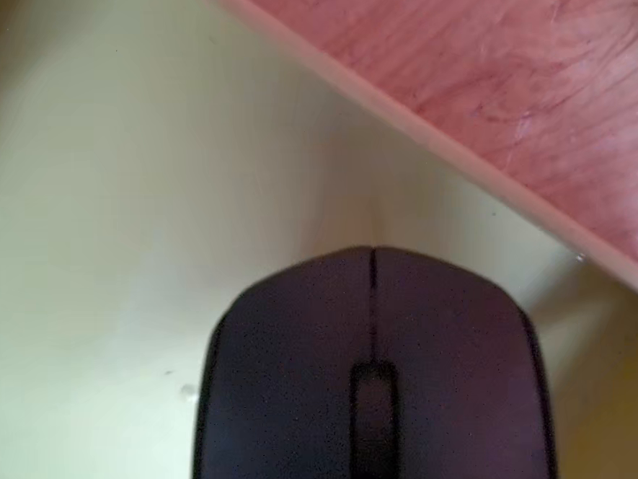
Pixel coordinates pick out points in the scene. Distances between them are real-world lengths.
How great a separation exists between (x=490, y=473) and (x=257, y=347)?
37 millimetres

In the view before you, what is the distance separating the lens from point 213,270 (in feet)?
0.48

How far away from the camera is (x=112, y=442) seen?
161 mm

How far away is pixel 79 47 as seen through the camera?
0.14 m

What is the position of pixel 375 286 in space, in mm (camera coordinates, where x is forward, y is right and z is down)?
(73, 9, 7)

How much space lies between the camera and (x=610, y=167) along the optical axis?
0.391 ft

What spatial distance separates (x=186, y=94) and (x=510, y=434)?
118 millimetres

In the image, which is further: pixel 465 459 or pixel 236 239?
pixel 236 239

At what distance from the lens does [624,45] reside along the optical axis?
0.12 meters

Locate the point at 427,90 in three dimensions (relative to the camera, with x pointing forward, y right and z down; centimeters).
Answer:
(12.8, 3.0, -3.7)

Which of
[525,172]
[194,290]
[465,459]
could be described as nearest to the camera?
[465,459]

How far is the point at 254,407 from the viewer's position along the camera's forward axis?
0.07 m

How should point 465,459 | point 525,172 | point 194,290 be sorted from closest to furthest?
1. point 465,459
2. point 525,172
3. point 194,290

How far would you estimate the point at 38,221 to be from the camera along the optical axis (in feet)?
0.50

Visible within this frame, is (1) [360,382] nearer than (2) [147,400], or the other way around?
(1) [360,382]

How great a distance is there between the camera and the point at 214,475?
0.07m

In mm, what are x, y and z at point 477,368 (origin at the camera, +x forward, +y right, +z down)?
(67, 23, 18)

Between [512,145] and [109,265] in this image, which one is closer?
[512,145]

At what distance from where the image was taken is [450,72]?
0.414 ft

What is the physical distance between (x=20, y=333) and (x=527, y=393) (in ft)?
0.50

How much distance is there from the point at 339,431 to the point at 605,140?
0.10 metres
